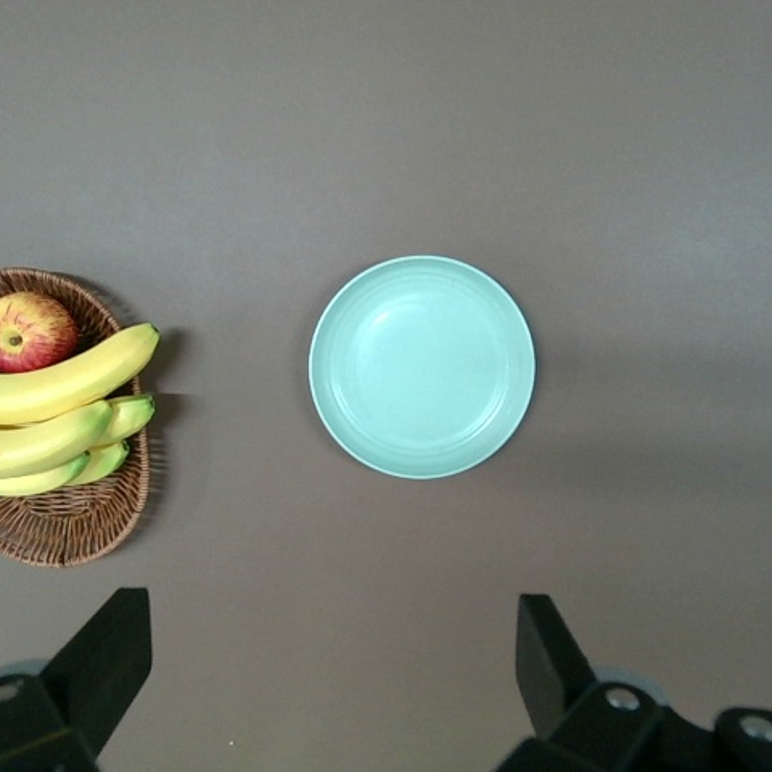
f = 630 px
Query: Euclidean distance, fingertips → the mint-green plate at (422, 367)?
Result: Roughly 41.8 centimeters.
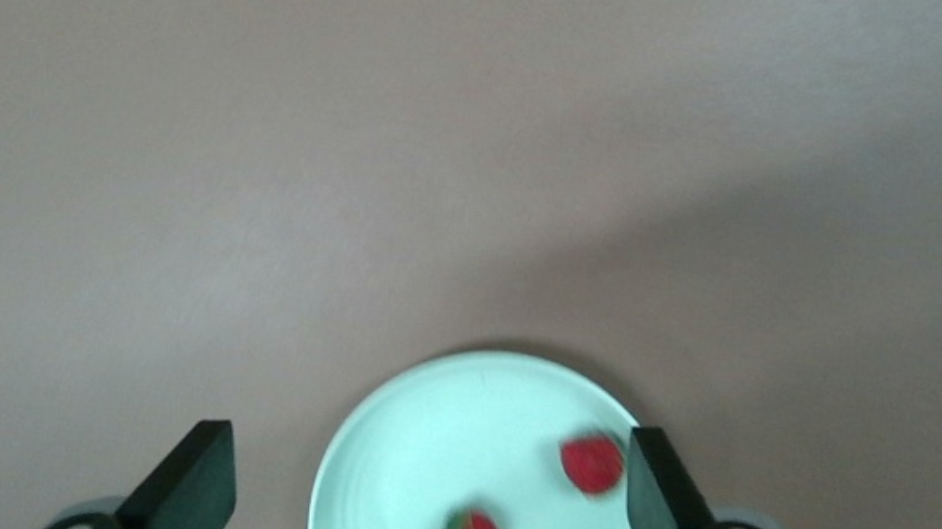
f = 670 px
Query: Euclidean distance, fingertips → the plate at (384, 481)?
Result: Roughly 23.4 centimeters.
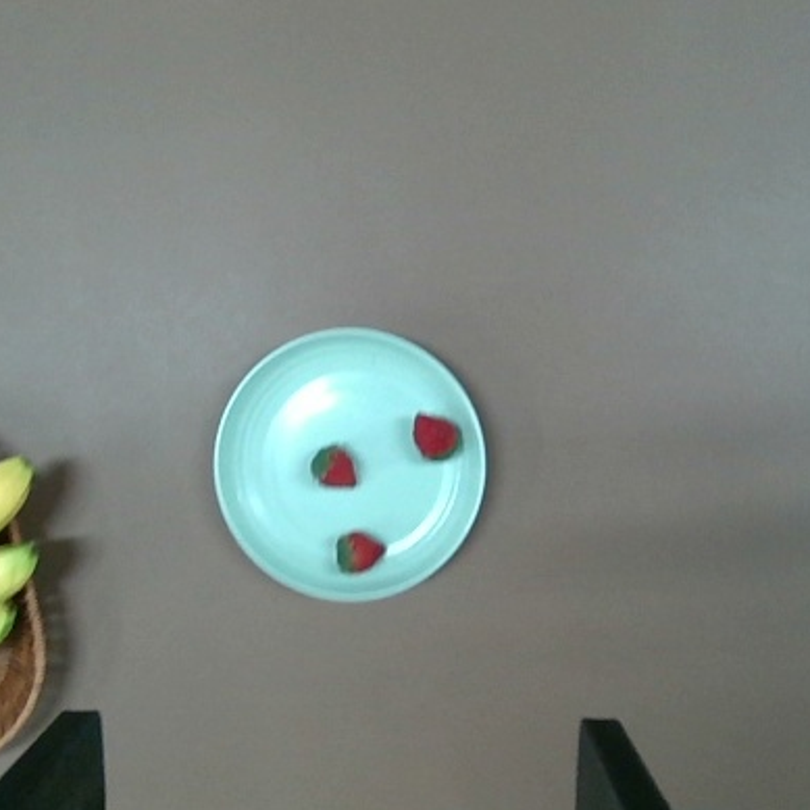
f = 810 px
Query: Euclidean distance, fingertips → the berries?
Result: Roughly 42.6 centimeters.
